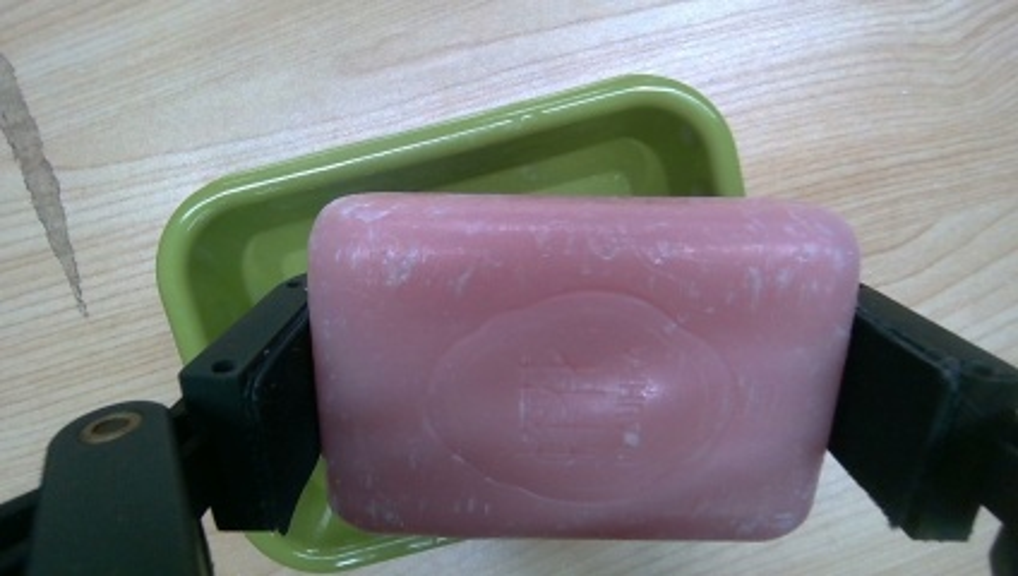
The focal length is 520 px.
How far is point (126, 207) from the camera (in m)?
0.145
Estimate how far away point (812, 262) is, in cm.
6.8
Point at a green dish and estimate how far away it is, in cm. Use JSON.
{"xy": [627, 138], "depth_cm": 13.0}
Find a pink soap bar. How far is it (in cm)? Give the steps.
Position in the image: (582, 346)
Edges: (316, 363), (839, 370)
Apparent span = √((839 - 316)² + (370 - 363)²) = 523 px
True span ≈ 7.6 cm
Depth = focal length · true span / apparent span = 520 · 7.6 / 523 = 7.6 cm
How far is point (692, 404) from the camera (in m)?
0.073
